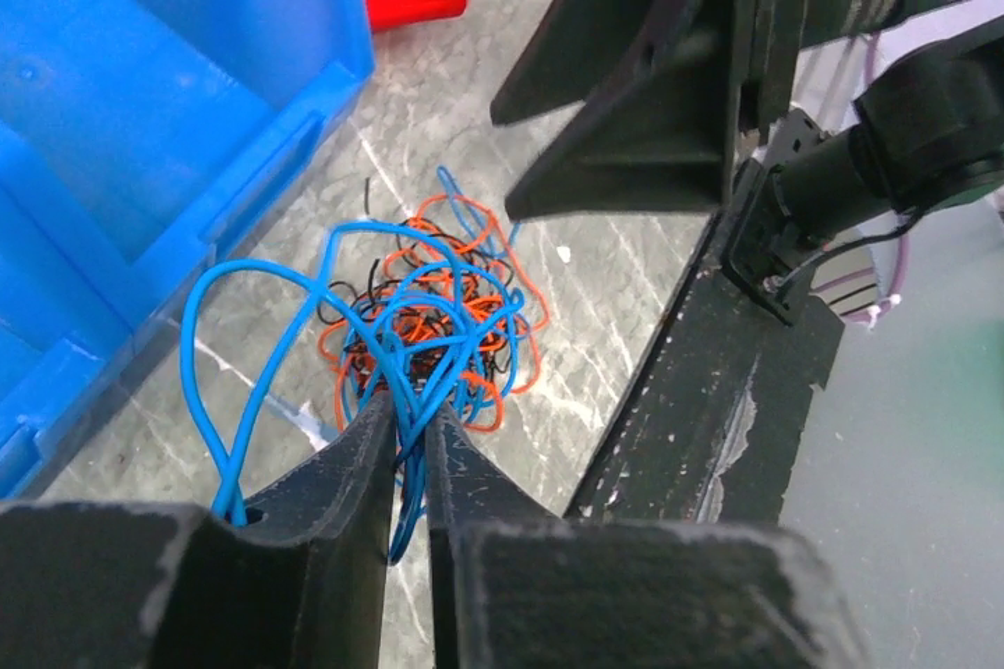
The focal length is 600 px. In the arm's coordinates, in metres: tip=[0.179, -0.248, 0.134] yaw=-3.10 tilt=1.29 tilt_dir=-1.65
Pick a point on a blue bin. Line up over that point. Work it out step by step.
Blue bin: at (82, 135)
Spot straight below the gripper: (306, 476)
Offset right in the picture ≈ -0.110 m
Offset up in the picture ≈ 0.133 m
Picture right, in the arm's axes = (cos(yaw), sin(yaw)) = (cos(-3.10), sin(-3.10)) = (-0.999, -0.042)
Picture up, in the arm's axes = (-sin(yaw), cos(yaw)) = (0.042, -0.999)
Move = offset right · picture right + offset up · picture up = -0.110 · (-0.999, -0.042) + 0.133 · (0.042, -0.999) = (0.115, -0.128) m
New position = tip + move = (0.179, -0.248) + (0.115, -0.128) = (0.294, -0.376) m
Length of the move = √(0.115² + (-0.128)²) = 0.172 m
Lined up before moving (within 0.02 m)? 0.172 ≥ 0.02, so no
